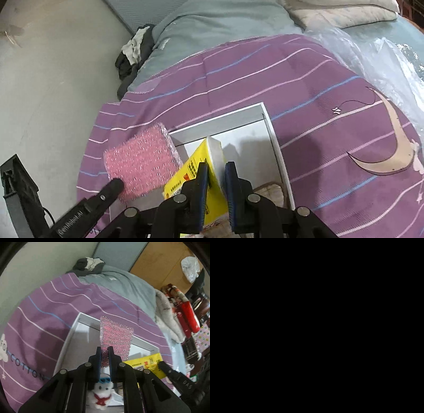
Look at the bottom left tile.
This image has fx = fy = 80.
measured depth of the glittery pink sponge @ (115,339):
13.0 centimeters
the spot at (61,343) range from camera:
14.2 centimeters
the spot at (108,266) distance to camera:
57.4 centimeters
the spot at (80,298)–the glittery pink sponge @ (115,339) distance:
13.2 centimeters
